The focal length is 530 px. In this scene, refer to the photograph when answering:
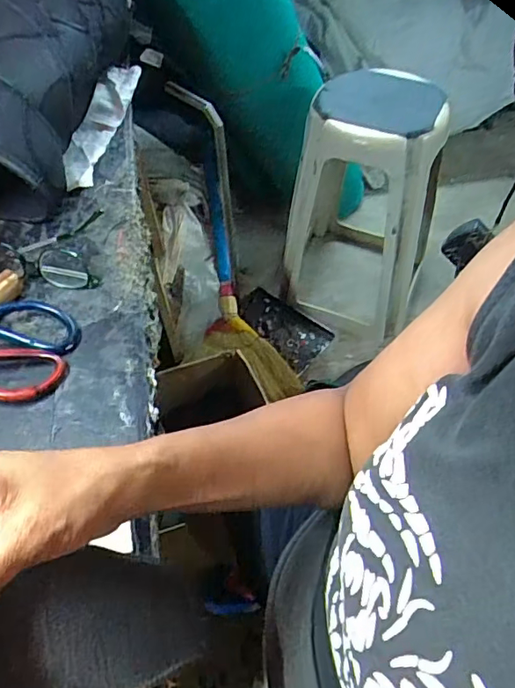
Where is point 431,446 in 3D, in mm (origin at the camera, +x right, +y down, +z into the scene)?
(89, 53, 273)

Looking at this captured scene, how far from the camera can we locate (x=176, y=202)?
1.21 meters

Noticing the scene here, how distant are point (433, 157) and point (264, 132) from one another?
450 mm

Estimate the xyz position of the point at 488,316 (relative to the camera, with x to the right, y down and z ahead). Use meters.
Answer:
(0.116, -0.014, 0.265)

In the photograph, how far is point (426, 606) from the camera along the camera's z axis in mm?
236

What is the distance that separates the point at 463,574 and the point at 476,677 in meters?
0.04

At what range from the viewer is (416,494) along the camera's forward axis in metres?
0.27

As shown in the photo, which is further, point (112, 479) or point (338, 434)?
point (338, 434)

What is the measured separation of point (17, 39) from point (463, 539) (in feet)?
2.16

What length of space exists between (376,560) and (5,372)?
378 millimetres

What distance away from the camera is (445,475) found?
260mm

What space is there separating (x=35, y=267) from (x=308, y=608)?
428mm

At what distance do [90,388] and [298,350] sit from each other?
3.172 feet

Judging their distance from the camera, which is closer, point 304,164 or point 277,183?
point 304,164

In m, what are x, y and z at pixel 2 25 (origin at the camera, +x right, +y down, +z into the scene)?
(-0.284, -0.354, 0.588)

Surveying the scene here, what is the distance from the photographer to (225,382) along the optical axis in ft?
3.95

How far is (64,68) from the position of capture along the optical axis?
2.044 feet

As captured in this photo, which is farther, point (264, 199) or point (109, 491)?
point (264, 199)

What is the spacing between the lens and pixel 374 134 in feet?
3.33

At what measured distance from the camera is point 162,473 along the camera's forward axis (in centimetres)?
29.8

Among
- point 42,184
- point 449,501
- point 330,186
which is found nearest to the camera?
point 449,501

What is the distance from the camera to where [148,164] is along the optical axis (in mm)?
1274

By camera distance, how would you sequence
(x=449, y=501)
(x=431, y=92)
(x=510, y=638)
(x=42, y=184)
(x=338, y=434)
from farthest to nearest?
(x=431, y=92) > (x=42, y=184) > (x=338, y=434) > (x=449, y=501) > (x=510, y=638)
